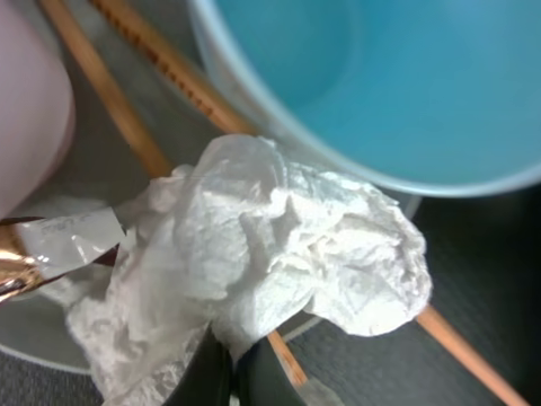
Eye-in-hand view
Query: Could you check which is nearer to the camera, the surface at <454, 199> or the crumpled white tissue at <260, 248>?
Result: The crumpled white tissue at <260, 248>.
